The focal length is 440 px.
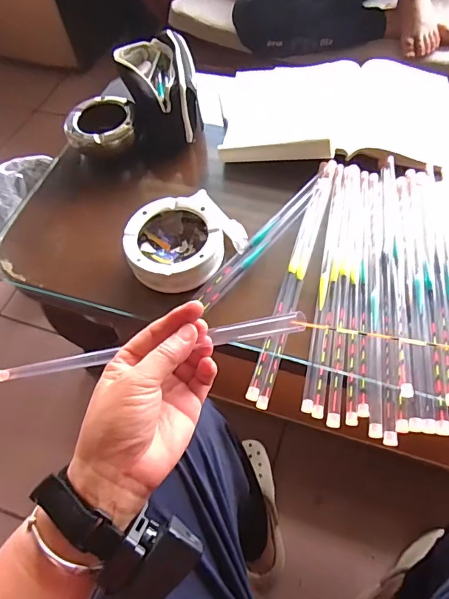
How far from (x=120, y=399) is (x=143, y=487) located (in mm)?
64

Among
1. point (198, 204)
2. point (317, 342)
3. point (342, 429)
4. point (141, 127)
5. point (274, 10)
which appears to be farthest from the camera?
point (274, 10)

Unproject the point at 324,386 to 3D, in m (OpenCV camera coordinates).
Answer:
(0.124, 0.108, 0.544)

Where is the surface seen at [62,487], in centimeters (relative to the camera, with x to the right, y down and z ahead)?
(-10.5, 12.2, 28.5)

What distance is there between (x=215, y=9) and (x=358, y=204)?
2.881 ft

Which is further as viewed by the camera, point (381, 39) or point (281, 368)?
point (381, 39)

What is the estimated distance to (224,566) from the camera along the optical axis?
18.18 inches

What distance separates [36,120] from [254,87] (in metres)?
1.091

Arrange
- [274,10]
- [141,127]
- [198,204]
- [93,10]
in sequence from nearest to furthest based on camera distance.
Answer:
[198,204], [141,127], [274,10], [93,10]

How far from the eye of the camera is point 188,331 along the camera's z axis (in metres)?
0.323

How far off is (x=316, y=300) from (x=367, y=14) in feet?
2.797

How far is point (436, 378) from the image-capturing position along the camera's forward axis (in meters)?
0.541

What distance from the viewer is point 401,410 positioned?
52.0 centimetres

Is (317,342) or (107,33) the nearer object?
(317,342)

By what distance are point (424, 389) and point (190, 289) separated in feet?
1.085

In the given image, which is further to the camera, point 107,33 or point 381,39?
point 107,33

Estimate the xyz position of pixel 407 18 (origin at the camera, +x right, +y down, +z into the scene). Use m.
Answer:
(0.443, -0.679, 1.057)

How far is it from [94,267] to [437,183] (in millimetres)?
578

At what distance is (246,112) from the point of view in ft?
2.789

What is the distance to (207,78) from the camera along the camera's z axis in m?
0.891

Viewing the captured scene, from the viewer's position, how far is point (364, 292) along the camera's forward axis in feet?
1.986

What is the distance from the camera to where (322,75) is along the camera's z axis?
867 millimetres

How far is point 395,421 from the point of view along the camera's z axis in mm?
514
